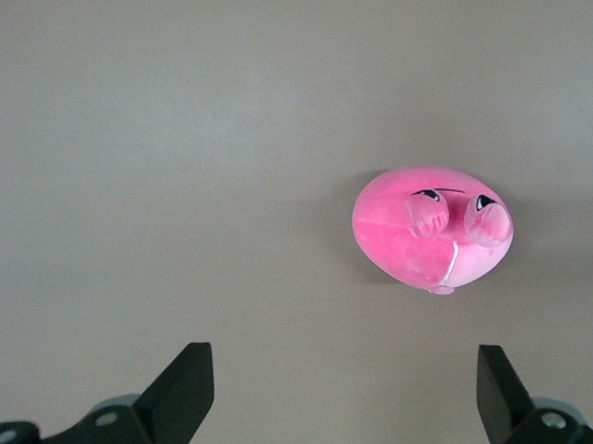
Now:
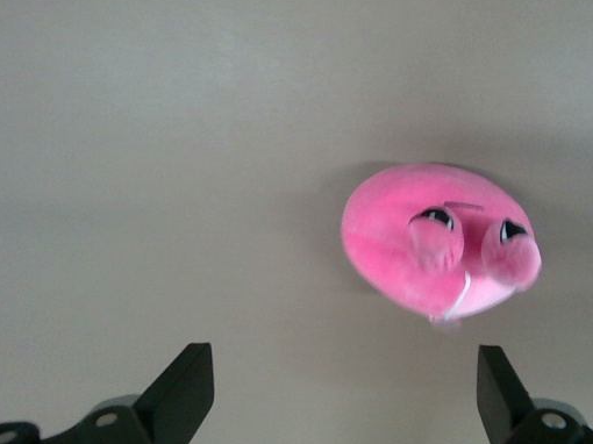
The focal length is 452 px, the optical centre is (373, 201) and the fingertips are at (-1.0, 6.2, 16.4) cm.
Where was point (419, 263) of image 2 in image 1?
[415, 233]
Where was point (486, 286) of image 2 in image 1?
[472, 253]
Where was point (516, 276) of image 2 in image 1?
[491, 234]
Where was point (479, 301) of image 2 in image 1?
[468, 267]
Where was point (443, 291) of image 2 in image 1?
[437, 260]
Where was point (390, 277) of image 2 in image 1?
[393, 255]
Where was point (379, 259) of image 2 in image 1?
[384, 241]
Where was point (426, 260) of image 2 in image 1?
[419, 226]
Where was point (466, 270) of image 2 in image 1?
[454, 240]
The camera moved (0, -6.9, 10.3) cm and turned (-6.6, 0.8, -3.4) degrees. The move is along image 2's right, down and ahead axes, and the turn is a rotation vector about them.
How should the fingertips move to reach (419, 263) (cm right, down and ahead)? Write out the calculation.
In image 1: (415, 233)
Lens distortion: small
With the camera's turn undone = (415, 233) rotated by (6.6, -0.8, 3.4) degrees = (408, 183)
Shift in y = 183 − 263 = -80 px
Pixels from centre = 183 − 201 = -18 px
Depth = (focal length × move down − pixels from centre × move ahead) / shift = (452 × (-6.9) − (-18) × 10.3) / (-80) = (-3118.8 − (-185.4)) / (-80) = -2933.4 / (-80) = 36.7 cm
Right of the camera = (x − centre x) × depth / focal length = (419 − 373) × 36.7 / 452 = 3.7 cm
Down from the camera = (y − centre y) × depth / focal length = (263 − 201) × 36.7 / 452 = 5.0 cm
From the fingertips = (right, down, depth) − fingertips = (3.7, 5.0, 36.7) − (-1.0, 6.2, 16.4) = (4.7, -1.2, 20.3) cm
Between the fingers? no
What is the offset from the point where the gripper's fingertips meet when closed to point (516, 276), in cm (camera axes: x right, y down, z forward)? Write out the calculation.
In image 1: (491, 234)
Lens distortion: small
With the camera's turn undone = (491, 234) rotated by (6.6, -0.8, 3.4) degrees = (483, 189)
Shift in y = 189 − 276 = -87 px
Pixels from centre = 189 − 201 = -12 px
Depth = (focal length × move down − pixels from centre × move ahead) / shift = (452 × (-6.9) − (-12) × 10.3) / (-87) = (-3118.8 − (-123.6)) / (-87) = -2995.2 / (-87) = 34.4 cm
Right of the camera = (x − centre x) × depth / focal length = (516 − 373) × 34.4 / 452 = 10.9 cm
Down from the camera = (y − centre y) × depth / focal length = (276 − 201) × 34.4 / 452 = 5.7 cm
From the fingertips = (right, down, depth) − fingertips = (10.9, 5.7, 34.4) − (-1.0, 6.2, 16.4) = (11.9, -0.5, 18.0) cm
Between the fingers? no
